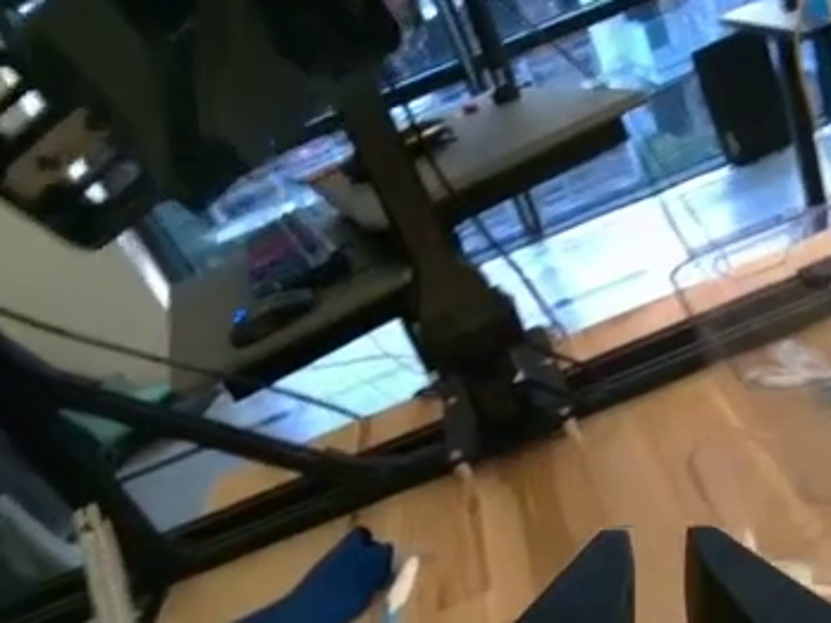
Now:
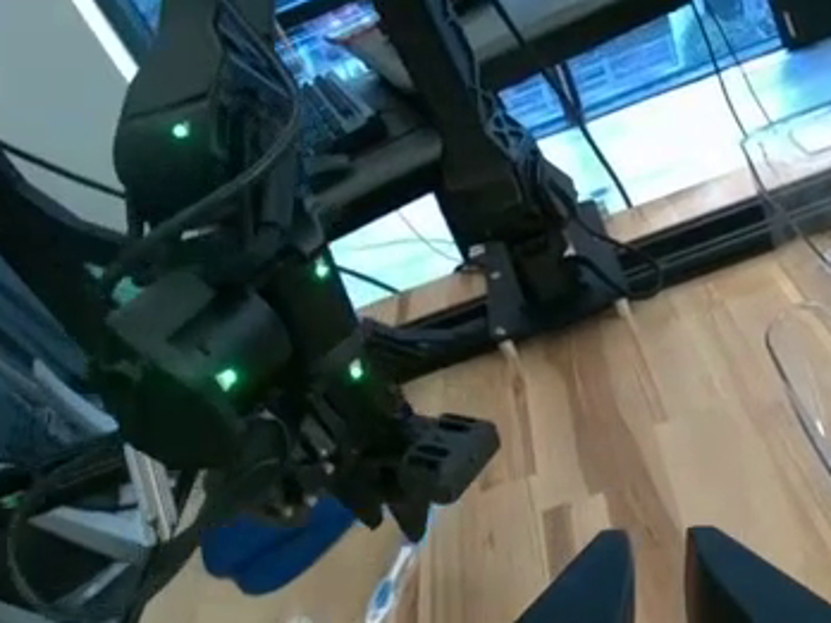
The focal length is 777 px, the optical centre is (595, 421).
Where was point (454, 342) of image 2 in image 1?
[412, 466]
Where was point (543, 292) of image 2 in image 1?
[495, 416]
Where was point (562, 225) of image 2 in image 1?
[511, 352]
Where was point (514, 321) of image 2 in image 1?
[469, 443]
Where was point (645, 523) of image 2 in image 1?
out of view
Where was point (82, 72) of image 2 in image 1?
hidden
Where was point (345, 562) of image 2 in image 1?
out of view
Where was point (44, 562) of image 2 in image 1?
out of view
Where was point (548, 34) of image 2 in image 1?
[498, 174]
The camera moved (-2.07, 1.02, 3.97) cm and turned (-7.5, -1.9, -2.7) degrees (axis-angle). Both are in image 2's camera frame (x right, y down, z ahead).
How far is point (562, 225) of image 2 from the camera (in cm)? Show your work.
In image 1: (511, 352)
Lens distortion: small
Without the rotation = (511, 352) rotated by (7.5, 1.9, 2.7) degrees = (541, 245)
Disparity in x = 541 − 562 = -21 px
Pixels from centre = 541 − 595 = -54 px
Depth = (focal length × move right − pixels from centre × move ahead) / disparity = (777 × (-2.07) − (-54) × 3.97) / (-21) = (-1608.39 − (-214.38)) / (-21) = -1394.01 / (-21) = 66.4 cm
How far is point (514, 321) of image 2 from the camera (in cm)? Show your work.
In image 1: (469, 443)
Lens distortion: small
Without the rotation = (469, 443) rotated by (7.5, 1.9, 2.7) degrees = (496, 336)
Disparity in x = 496 − 514 = -18 px
Pixels from centre = 496 − 595 = -99 px
Depth = (focal length × move right − pixels from centre × move ahead) / disparity = (777 × (-2.07) − (-99) × 3.97) / (-18) = (-1608.39 − (-393.03)) / (-18) = -1215.36 / (-18) = 67.5 cm
